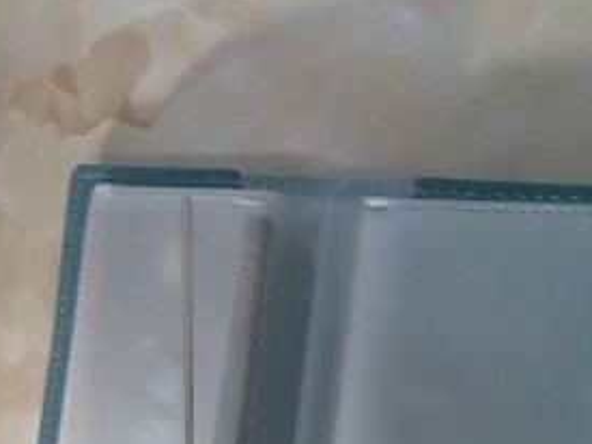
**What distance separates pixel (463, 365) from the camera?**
14.4 cm

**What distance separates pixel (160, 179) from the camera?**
19.5 cm

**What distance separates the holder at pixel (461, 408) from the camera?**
14.3 cm

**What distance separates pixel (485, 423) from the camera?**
14.0 cm

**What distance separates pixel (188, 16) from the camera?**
20.7 cm

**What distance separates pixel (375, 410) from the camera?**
15.2 cm

